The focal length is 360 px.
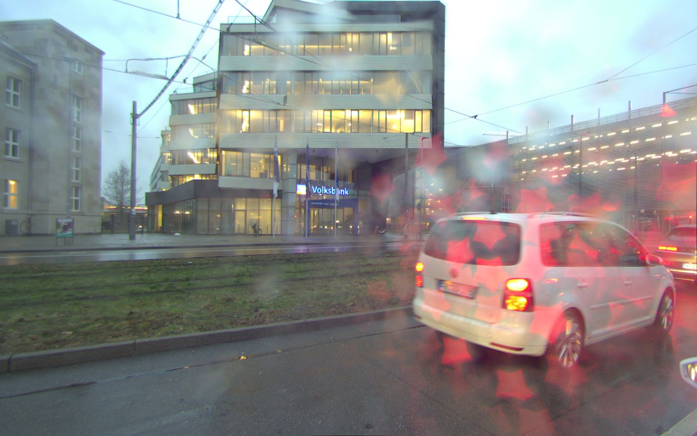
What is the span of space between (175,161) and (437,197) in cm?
4259

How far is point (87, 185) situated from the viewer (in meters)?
30.2

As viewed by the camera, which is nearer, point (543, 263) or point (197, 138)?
point (543, 263)

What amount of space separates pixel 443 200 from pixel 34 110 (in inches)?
1306

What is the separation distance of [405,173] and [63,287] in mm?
26658

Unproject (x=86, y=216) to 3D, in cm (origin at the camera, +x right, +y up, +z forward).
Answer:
(-2226, 39, 3010)

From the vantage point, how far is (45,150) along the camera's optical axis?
26551mm

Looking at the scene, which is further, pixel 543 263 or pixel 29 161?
pixel 29 161

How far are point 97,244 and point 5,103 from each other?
58.0ft

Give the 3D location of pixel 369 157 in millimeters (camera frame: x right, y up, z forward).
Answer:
(2107, 6949, 41299)

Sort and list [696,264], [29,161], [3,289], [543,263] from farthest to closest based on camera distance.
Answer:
[29,161] > [696,264] > [3,289] > [543,263]

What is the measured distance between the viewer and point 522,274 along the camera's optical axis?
11.1 feet

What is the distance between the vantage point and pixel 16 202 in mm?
25949

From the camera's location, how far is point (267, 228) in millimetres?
40561

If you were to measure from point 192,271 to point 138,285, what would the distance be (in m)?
1.92

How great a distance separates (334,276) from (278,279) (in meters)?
1.34

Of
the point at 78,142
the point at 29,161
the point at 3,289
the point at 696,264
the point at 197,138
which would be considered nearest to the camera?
the point at 3,289

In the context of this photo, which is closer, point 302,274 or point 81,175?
point 302,274

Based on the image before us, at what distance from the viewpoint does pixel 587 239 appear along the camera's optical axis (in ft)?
13.9

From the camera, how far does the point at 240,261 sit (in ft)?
38.7

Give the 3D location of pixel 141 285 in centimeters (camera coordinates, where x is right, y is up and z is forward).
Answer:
(-436, -129, 744)

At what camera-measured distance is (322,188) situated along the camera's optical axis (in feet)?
131

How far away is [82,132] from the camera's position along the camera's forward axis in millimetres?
29651
